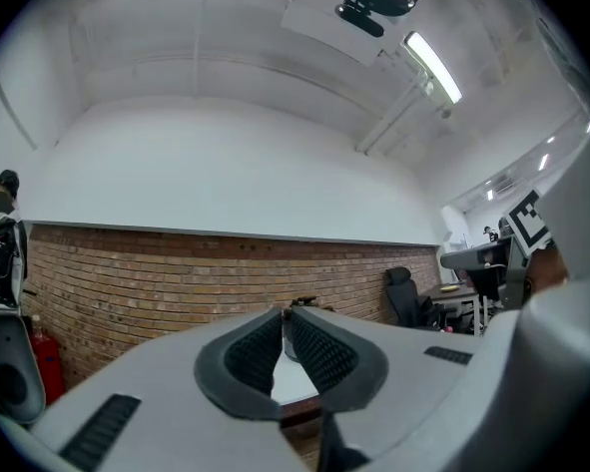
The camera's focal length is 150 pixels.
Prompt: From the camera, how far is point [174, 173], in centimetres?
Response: Roughly 80.8 centimetres.

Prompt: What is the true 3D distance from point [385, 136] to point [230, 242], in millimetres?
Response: Roughly 2172 millimetres.

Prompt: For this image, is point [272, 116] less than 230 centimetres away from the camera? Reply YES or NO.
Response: YES.

